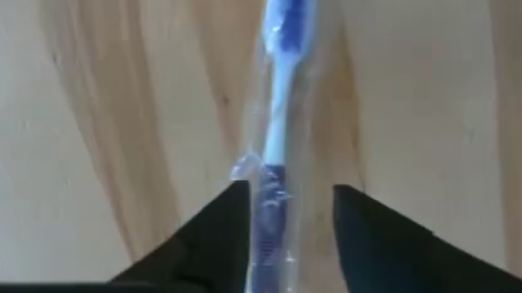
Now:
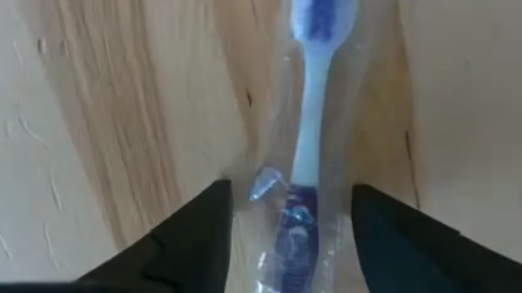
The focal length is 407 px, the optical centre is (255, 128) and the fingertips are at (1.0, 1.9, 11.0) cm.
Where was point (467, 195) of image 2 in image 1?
[401, 178]
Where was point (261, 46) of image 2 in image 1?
[235, 59]
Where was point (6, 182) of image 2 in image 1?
[25, 168]
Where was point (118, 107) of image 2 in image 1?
[119, 107]
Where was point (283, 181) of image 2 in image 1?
[260, 164]
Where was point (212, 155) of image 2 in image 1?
[195, 147]
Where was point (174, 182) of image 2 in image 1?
[165, 168]
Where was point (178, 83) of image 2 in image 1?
[168, 87]
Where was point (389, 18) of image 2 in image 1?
[341, 37]
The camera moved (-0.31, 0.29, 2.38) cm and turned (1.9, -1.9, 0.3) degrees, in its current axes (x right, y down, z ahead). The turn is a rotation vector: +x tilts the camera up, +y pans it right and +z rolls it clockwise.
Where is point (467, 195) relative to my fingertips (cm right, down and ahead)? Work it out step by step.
In image 1: (401, 178)
Lens distortion: small
Corrected for the turn = (401, 178) rotated by (-1.9, 1.9, -0.3) degrees = (417, 192)
Shift in x = 417 - 467 = -50 px
Pixels from centre = 417 - 255 = 162 px
Depth = (focal length × move right - pixels from centre × move ahead) / shift = (407 × (-0.31) - 162 × 2.38) / (-50) = (-126.17 - 385.56) / (-50) = -511.73 / (-50) = 10.2 cm
Right of the camera = (x - centre x) × depth / focal length = (467 - 255) × 10.2 / 407 = 5.3 cm
Down from the camera = (y - centre y) × depth / focal length = (195 - 128) × 10.2 / 407 = 1.7 cm
Offset = (right, down, depth) - fingertips = (5.3, 1.7, 10.2) - (1.0, 1.9, 11.0) = (4.3, -0.2, -0.8) cm
Between the fingers? maybe
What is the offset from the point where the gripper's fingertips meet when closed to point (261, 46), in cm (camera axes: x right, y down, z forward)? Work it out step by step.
In image 1: (235, 59)
Lens distortion: small
Corrected for the turn = (235, 59) rotated by (-1.9, 1.9, -0.3) degrees = (248, 73)
Shift in y = 73 - 46 = 27 px
Pixels from centre = 73 - 128 = -55 px
Depth = (focal length × move down - pixels from centre × move ahead) / shift = (407 × 0.29 - (-55) × 2.38) / 27 = (118.03 - (-130.9)) / 27 = 248.93 / 27 = 9.2 cm
Right of the camera = (x - centre x) × depth / focal length = (261 - 255) × 9.2 / 407 = 0.1 cm
Down from the camera = (y - centre y) × depth / focal length = (46 - 128) × 9.2 / 407 = -1.9 cm
Offset = (right, down, depth) - fingertips = (0.1, -1.9, 9.2) - (1.0, 1.9, 11.0) = (-0.9, -3.8, -1.8) cm
Between the fingers? no
